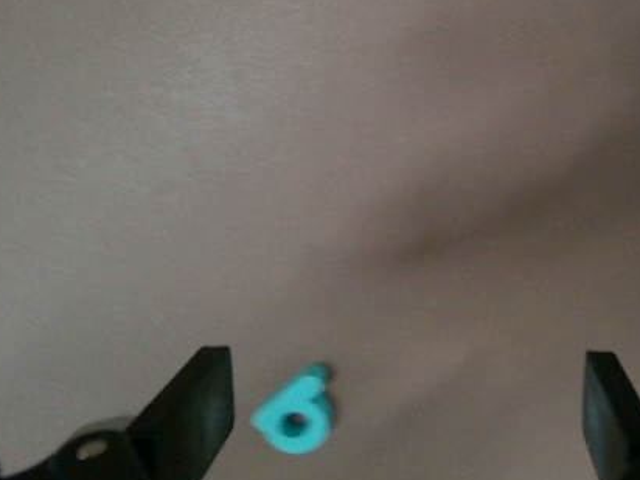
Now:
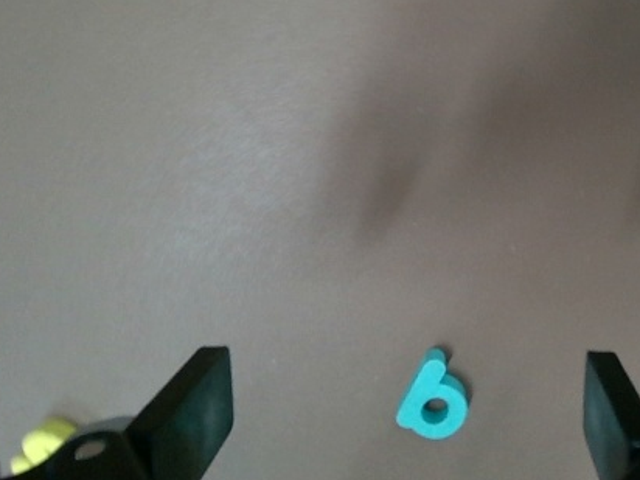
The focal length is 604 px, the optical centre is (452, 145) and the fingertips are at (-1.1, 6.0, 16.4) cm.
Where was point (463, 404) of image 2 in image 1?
[327, 428]
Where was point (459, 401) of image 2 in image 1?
[323, 423]
